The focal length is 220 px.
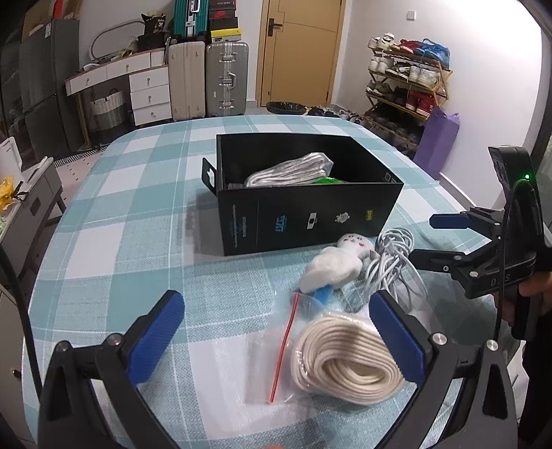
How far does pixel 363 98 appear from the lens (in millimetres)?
1899

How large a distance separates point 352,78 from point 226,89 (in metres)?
1.420

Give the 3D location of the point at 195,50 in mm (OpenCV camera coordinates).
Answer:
(-621, -1349, 1232)

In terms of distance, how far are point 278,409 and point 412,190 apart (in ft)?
1.243

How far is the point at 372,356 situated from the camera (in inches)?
4.26

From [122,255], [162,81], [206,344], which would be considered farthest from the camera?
[162,81]

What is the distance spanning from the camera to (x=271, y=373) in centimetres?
12.8

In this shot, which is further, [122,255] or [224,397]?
[122,255]

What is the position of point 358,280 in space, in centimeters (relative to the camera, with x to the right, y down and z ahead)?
(7.8, 5.2, 19.2)

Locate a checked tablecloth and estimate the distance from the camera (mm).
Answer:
[135,211], 234 mm

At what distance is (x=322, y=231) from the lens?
0.209m

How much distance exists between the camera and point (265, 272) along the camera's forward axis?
0.631ft

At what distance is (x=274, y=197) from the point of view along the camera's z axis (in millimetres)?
167

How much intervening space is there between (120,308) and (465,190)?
1759mm

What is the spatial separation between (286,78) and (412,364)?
258.4 centimetres

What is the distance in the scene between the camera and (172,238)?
0.210 metres

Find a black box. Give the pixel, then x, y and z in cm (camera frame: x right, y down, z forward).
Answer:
(307, 218), at (2.8, -0.5, 19.2)

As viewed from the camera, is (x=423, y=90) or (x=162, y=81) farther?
(x=162, y=81)

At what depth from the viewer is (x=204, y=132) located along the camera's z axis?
43.3cm

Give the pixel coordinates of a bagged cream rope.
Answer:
(345,361)
